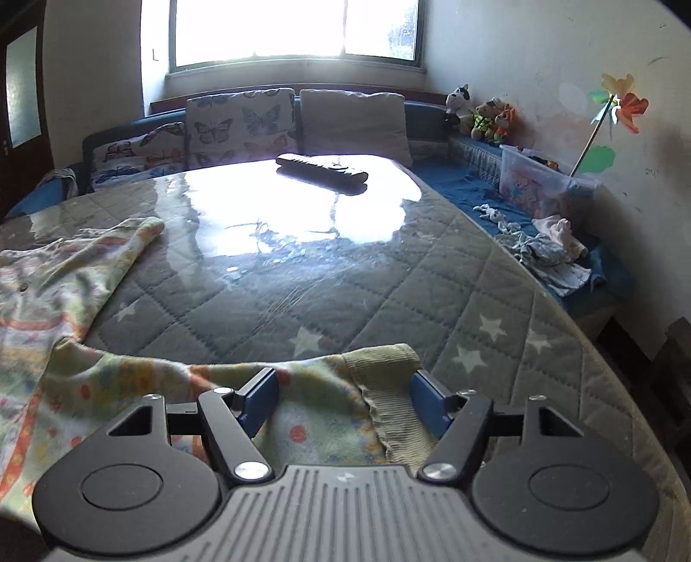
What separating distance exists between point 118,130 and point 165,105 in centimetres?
40.3

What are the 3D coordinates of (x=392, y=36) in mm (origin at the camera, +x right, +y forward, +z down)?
(394, 1997, -2200)

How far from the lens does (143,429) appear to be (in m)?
0.072

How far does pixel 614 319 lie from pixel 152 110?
278.6cm

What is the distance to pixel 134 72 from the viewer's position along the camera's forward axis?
1235 millimetres

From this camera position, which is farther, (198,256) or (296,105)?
(296,105)

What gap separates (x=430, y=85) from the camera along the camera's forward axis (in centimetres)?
210.0

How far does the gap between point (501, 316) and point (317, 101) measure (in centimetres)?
166.9

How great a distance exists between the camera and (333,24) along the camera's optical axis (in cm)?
186.7

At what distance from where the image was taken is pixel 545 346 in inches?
7.70

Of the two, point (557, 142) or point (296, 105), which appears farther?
point (296, 105)

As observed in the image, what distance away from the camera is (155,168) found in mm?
1373

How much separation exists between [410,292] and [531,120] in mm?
1657

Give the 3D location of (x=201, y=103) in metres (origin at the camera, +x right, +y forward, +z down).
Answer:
(-0.762, 1.341, -1.032)

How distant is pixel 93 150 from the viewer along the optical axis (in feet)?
4.181

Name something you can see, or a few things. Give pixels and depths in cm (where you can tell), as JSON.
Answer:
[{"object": "quilted table", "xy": [346, 294], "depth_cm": 23.3}, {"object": "clear plastic box", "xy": [540, 186]}, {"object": "remote", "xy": [322, 173], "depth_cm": 43.8}]

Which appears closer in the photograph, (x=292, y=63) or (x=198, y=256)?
(x=198, y=256)

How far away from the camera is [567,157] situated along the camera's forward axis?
1.119 m
